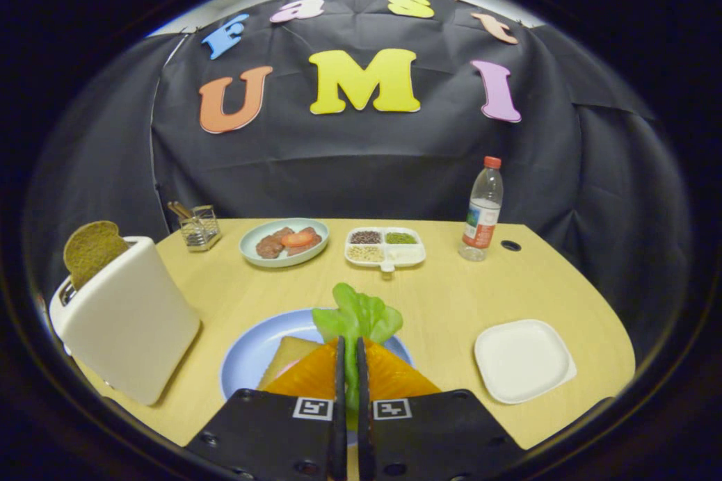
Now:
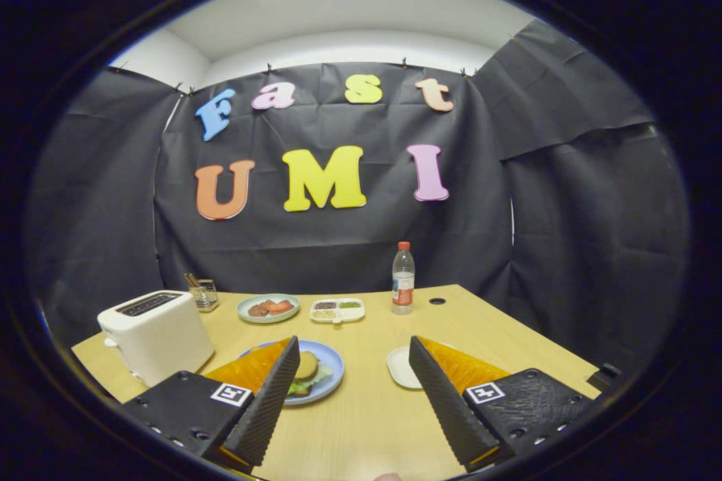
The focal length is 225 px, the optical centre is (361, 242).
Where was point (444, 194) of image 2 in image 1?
[515, 117]
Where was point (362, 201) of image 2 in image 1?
[414, 107]
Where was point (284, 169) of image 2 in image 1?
[312, 70]
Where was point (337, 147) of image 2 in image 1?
[382, 49]
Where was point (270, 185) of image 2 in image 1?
[293, 88]
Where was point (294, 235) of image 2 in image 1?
[323, 142]
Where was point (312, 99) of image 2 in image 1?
[347, 9]
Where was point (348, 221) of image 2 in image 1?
[396, 128]
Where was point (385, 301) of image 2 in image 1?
[449, 237]
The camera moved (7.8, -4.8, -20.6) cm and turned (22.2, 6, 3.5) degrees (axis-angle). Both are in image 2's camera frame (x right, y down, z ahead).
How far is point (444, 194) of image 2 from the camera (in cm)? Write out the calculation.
In image 1: (515, 117)
Lens distortion: too large to triangulate
Estimated depth: about 93.6 cm
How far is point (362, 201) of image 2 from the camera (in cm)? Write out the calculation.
In image 1: (414, 107)
Lens distortion: too large to triangulate
Estimated depth: about 94.8 cm
